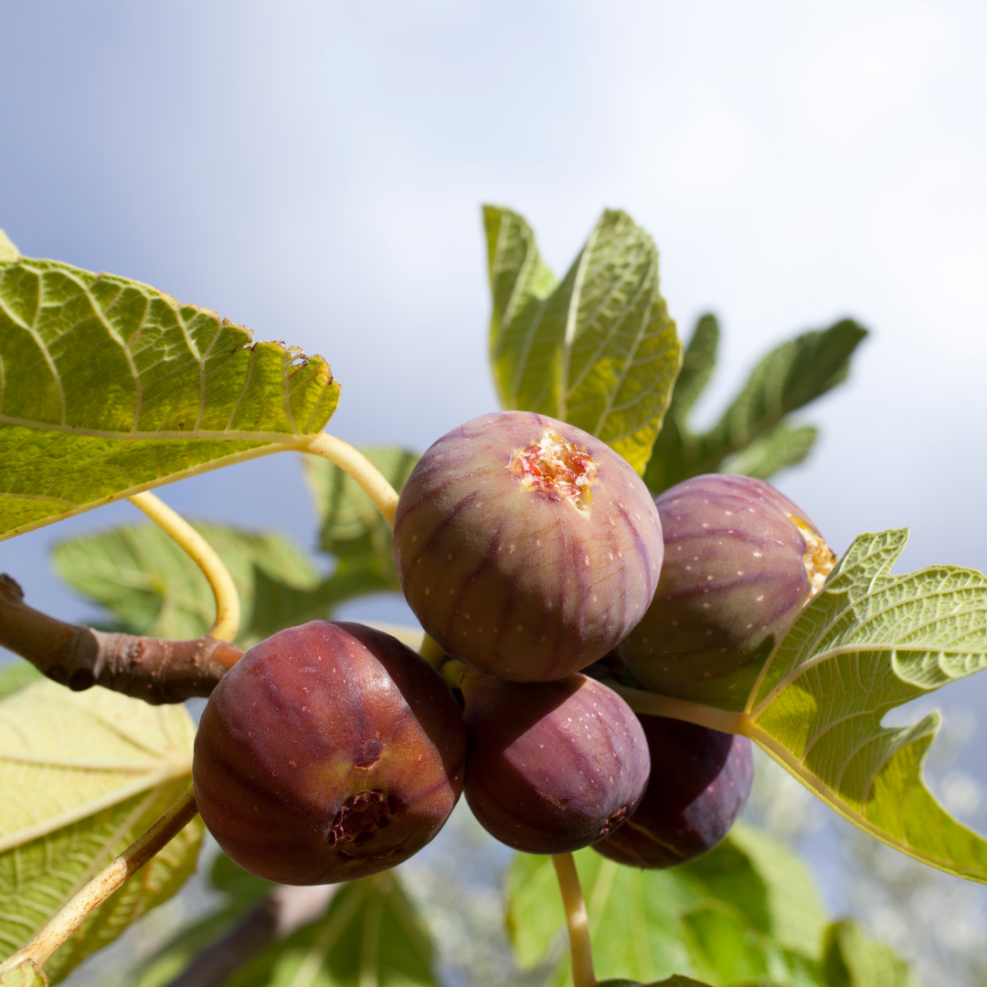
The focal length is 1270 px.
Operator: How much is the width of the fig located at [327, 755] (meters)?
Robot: The fig located at [327, 755]: about 0.044 meters.
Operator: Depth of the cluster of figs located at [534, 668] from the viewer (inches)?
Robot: 8.1 inches from the camera.
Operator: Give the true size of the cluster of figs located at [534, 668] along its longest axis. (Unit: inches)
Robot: 4.3 inches end to end.
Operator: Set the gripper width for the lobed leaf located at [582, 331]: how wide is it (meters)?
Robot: Best guess: 0.042 meters.
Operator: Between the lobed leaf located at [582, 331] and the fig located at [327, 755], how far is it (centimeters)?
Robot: Straight line: 12.7 centimeters.
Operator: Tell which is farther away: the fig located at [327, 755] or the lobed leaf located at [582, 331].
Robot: The lobed leaf is further away.
